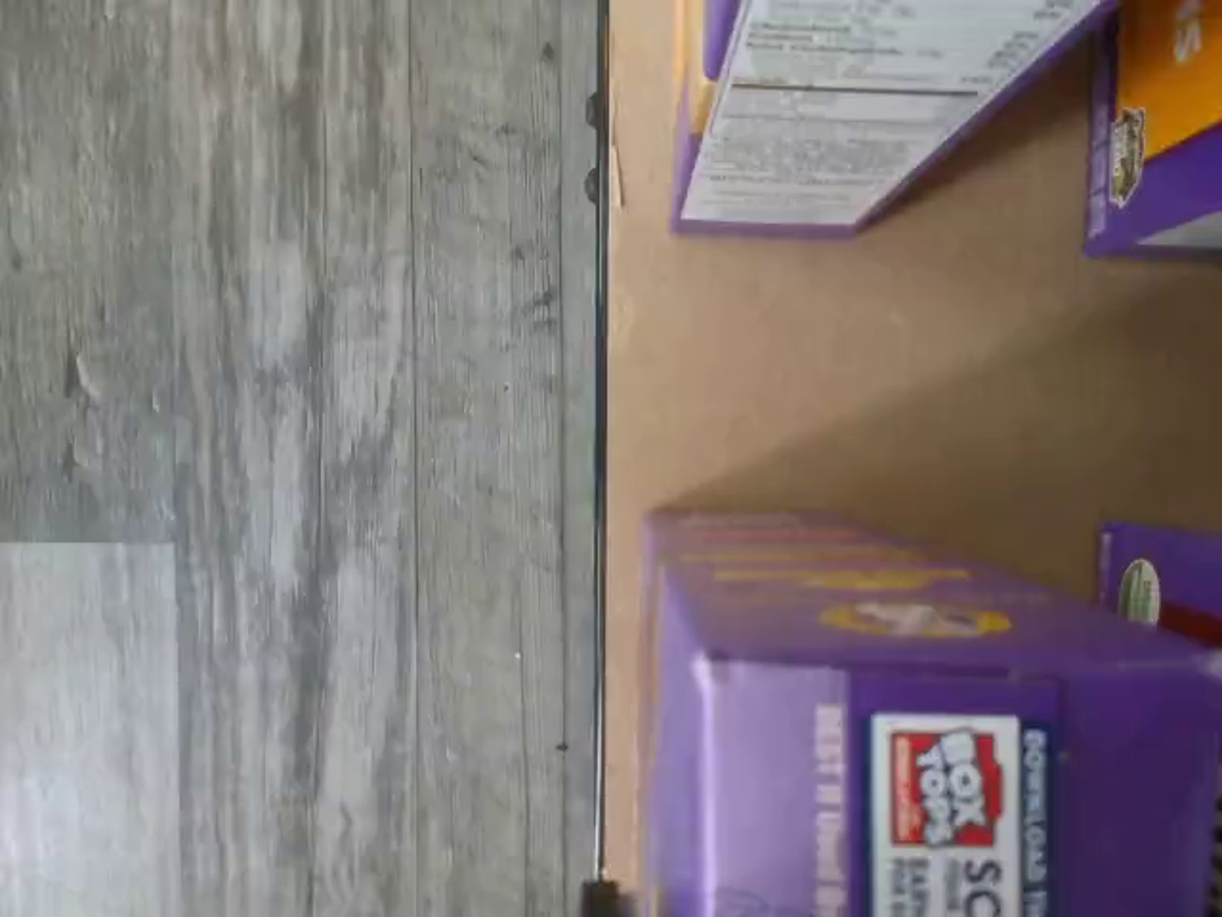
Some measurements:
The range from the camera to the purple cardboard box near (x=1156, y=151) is 10.0 inches.
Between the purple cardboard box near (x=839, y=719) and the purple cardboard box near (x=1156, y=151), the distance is 8.1 inches.
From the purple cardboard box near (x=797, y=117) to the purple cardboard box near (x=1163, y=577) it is 5.7 inches.
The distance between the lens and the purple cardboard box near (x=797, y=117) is 7.2 inches.
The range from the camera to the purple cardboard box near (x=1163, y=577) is 10.3 inches.
